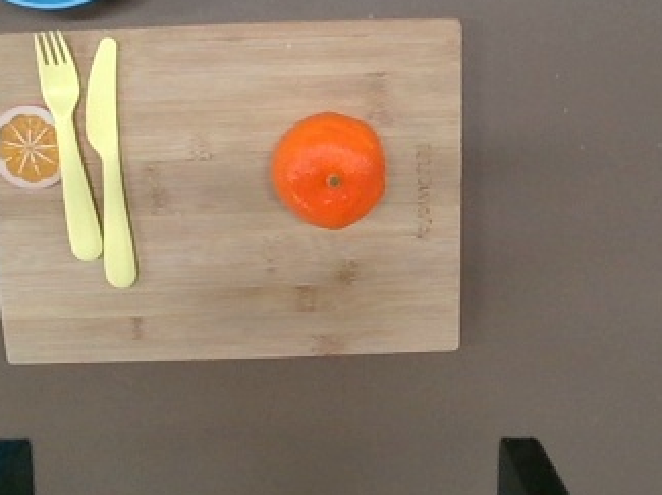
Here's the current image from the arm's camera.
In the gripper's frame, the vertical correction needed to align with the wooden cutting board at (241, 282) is 2.4 inches down.
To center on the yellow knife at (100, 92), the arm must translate left.
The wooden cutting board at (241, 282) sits 15.8 inches from the gripper's fingertips.
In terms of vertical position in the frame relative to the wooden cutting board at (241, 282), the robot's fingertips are further down.
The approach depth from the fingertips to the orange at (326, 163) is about 12.8 inches.
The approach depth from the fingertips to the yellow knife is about 14.7 inches.
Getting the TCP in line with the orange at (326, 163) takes 0.6 inches right and 1.2 inches up.
